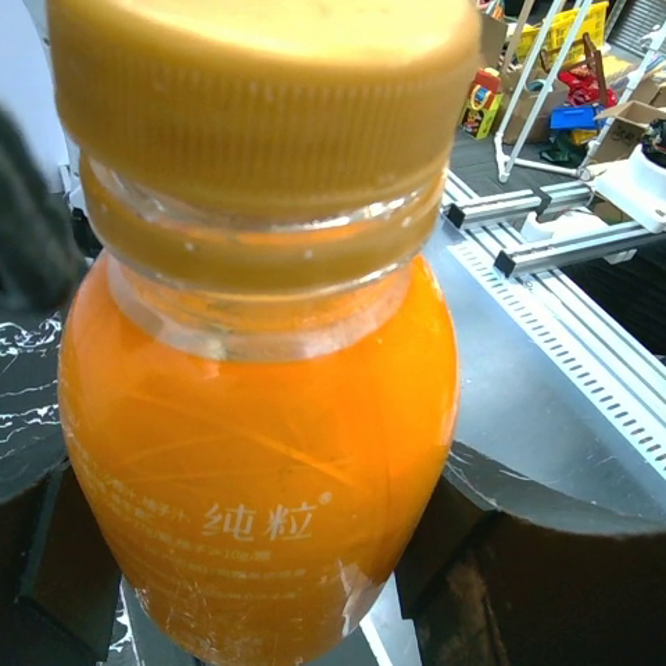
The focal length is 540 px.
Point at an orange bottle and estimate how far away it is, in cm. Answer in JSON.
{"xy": [257, 389], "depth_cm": 6.2}
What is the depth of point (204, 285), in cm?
5.5
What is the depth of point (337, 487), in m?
0.07
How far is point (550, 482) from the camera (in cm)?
51.3
